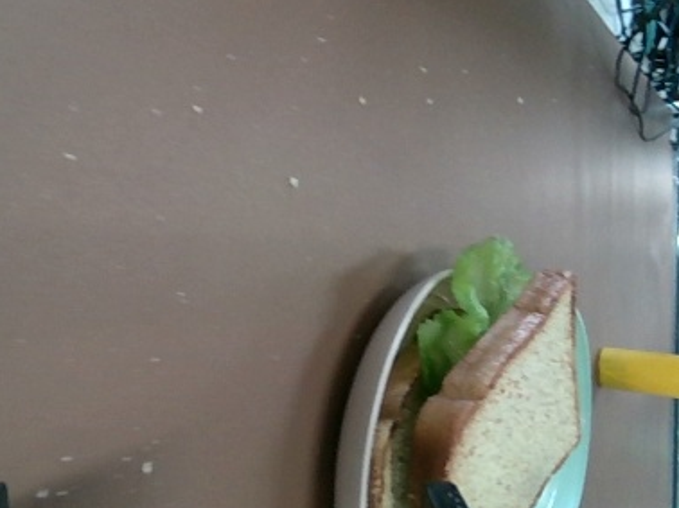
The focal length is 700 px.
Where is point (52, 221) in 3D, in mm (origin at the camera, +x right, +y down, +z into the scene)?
(-79, -9, 185)

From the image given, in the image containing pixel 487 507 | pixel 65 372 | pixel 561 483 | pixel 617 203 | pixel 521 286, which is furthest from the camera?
pixel 617 203

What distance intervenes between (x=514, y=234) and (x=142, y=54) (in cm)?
38.8

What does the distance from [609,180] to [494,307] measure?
22.41 inches

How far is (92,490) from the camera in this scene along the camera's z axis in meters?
0.200

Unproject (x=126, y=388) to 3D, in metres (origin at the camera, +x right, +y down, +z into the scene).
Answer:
(-0.066, 0.042, 0.210)

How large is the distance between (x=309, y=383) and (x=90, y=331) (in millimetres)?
124

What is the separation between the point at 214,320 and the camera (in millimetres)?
246

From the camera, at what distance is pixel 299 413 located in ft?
0.965

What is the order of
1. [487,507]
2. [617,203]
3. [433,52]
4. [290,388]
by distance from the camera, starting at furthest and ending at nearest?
1. [617,203]
2. [433,52]
3. [487,507]
4. [290,388]

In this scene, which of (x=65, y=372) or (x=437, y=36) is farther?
(x=437, y=36)

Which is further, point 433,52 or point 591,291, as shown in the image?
point 591,291

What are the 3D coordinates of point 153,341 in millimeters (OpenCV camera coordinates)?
(-60, 28, 220)

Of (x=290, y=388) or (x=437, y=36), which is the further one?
(x=437, y=36)

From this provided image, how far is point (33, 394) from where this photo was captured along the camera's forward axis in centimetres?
18.1

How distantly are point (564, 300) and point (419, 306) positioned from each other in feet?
0.241

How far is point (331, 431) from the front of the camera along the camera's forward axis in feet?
1.045

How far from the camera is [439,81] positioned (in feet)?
1.365

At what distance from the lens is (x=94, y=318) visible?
19.8 cm

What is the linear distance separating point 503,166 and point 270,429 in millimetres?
315

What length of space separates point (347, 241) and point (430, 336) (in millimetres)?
63

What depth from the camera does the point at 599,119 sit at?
81.0cm

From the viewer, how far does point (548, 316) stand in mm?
354
